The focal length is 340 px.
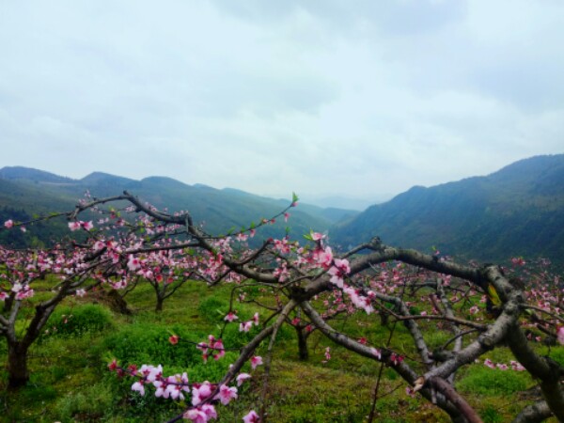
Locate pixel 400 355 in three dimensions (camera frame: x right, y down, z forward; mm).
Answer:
(1190, 1443, 3387)

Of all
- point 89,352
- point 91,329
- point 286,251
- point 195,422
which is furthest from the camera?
point 91,329

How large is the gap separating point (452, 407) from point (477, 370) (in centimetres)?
1029

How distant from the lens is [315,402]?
7.60 meters

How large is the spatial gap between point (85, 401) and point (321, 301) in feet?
55.1

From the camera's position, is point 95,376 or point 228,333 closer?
point 95,376

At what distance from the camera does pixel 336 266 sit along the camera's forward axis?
3004 mm

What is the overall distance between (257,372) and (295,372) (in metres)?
1.12

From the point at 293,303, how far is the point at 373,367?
35.2ft

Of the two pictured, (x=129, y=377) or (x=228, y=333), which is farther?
(x=228, y=333)

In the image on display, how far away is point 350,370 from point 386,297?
8.36 meters

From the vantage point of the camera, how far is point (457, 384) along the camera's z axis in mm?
10766

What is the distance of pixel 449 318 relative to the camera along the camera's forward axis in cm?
274

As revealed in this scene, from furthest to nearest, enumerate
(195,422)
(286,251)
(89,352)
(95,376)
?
(89,352), (95,376), (286,251), (195,422)

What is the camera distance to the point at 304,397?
7.88 metres

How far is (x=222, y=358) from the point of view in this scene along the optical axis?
9305 mm

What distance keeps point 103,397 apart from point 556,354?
13.5 meters

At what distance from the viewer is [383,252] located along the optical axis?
12.4 feet

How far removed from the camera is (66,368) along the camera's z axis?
9680mm

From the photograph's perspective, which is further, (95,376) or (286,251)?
(95,376)

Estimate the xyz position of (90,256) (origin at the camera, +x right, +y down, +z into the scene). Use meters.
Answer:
(-2.71, 0.63, 4.80)

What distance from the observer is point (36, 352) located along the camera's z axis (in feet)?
34.7

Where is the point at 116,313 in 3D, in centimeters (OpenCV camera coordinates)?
(-839, 516, 1712)
